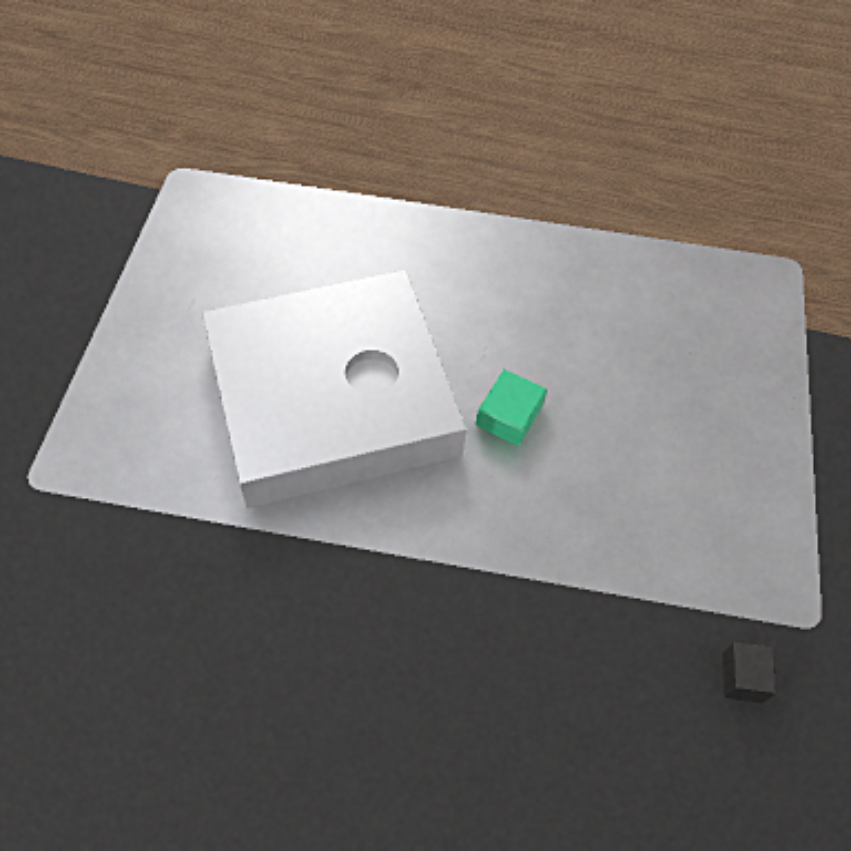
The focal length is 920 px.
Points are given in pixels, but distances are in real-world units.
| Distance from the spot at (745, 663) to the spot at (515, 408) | 22 cm |
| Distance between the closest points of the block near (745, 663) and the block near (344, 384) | 21 cm |
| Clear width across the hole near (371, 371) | 4 cm |
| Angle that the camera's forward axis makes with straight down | 32° |
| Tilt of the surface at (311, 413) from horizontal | 0° |
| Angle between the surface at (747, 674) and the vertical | 88° |
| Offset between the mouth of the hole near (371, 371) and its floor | 1 cm |
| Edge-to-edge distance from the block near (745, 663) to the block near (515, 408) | 19 cm |
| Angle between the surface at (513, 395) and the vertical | 90° |
